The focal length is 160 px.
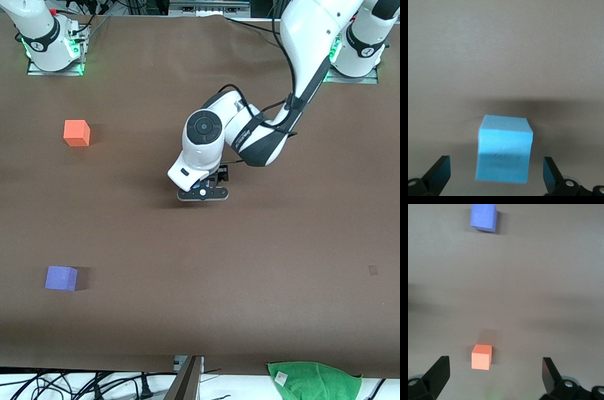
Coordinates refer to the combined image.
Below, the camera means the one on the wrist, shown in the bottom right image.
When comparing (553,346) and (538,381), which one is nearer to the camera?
(553,346)

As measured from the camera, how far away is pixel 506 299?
53.5 cm

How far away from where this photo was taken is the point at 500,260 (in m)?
0.503

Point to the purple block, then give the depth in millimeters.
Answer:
[484,216], 415 millimeters

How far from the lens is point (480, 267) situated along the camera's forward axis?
0.513 metres

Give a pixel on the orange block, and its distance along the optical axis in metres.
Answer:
(481, 356), 0.534 metres

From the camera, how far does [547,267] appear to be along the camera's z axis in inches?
19.71

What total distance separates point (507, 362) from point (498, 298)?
251 mm

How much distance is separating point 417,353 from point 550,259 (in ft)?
1.955

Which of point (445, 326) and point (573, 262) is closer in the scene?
point (573, 262)

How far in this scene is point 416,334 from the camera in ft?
1.935

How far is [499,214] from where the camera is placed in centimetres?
46.9

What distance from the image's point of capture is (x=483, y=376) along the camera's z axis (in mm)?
624

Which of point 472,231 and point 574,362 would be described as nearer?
point 472,231

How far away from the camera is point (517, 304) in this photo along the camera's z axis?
538 millimetres

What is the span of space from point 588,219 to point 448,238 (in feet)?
1.393

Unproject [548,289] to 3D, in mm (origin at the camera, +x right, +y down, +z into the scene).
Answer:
(142, -41, 518)

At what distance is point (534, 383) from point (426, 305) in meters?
0.505

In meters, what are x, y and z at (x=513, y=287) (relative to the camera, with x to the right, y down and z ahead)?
(0.025, -0.048, 0.523)
